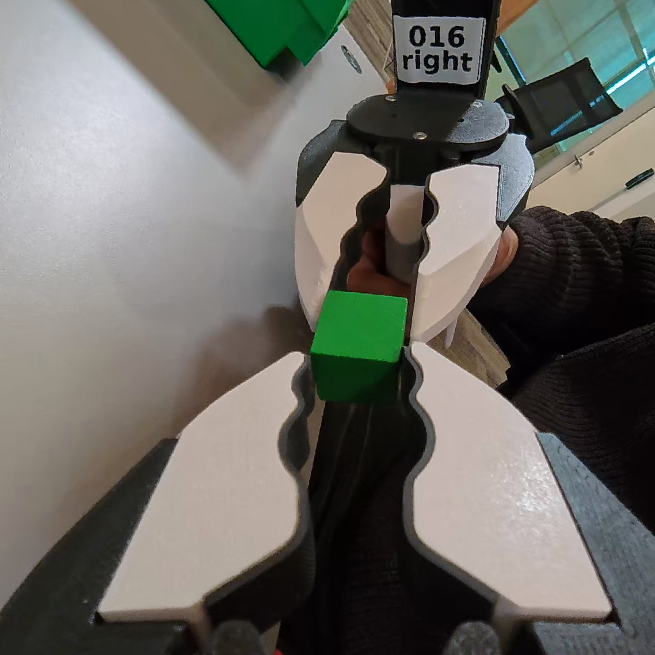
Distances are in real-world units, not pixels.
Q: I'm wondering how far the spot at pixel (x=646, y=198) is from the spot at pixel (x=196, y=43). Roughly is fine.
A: roughly 3.12m
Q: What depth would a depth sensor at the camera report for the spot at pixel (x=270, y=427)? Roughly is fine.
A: roughly 0.10m
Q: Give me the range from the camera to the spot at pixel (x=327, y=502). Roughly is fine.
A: roughly 0.25m
